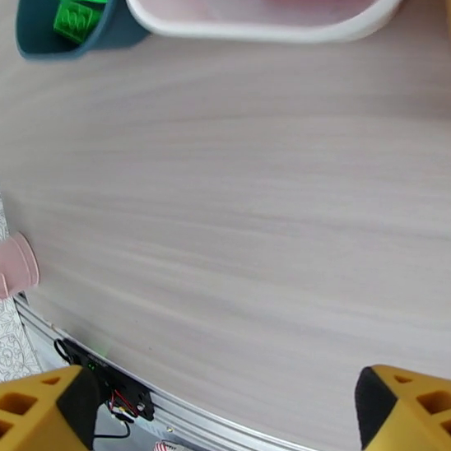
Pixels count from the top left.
1. Looking at the image, how far left or right of the fingertips is the dark teal plastic tub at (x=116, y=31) in cm? Round it. Tell me briefly.
Best guess: 8 centimeters left.
2. Would the hand remain short of the dark teal plastic tub following a 10 centimeters forward move along its axis? (yes/no)
yes
3. How far should the fingers shift up or down, in the wrist frame, to be in line with the dark teal plastic tub in cm? Round it. Answer in a sentence.
Moving 11 centimeters up aligns it.
